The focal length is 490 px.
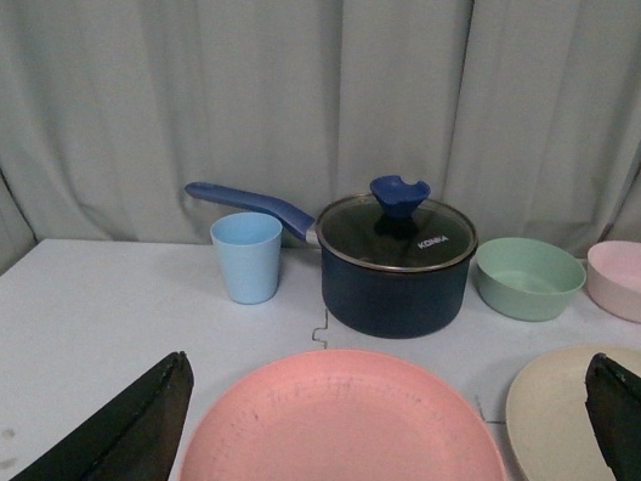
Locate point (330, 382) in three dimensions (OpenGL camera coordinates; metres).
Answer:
(0.009, -0.127, -0.432)

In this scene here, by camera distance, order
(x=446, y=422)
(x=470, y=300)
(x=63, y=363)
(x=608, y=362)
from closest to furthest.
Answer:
(x=608, y=362) → (x=446, y=422) → (x=63, y=363) → (x=470, y=300)

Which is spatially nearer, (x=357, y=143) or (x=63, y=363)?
(x=63, y=363)

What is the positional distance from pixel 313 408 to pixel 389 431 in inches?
2.64

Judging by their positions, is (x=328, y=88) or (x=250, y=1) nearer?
(x=250, y=1)

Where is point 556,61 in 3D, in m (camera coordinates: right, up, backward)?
(0.238, 0.180, -0.483)

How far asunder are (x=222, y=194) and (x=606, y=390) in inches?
20.60

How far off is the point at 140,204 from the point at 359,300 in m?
0.313

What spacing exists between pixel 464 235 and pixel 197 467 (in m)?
0.331

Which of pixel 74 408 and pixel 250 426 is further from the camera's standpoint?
pixel 74 408

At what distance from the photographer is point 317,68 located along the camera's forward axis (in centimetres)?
50.9

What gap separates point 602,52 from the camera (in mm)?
490

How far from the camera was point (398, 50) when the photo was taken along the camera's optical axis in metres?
0.488

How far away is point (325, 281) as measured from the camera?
1.722 feet

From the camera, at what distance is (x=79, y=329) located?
518 mm

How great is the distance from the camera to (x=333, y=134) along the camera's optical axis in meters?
0.552

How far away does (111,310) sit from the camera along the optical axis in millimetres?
546

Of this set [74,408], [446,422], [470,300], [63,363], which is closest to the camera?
[446,422]

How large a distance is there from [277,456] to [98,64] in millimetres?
426

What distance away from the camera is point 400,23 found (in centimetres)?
47.5

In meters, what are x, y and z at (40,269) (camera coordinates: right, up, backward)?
(-0.354, -0.036, -0.619)

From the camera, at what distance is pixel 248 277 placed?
528mm

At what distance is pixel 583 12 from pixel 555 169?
0.169 metres
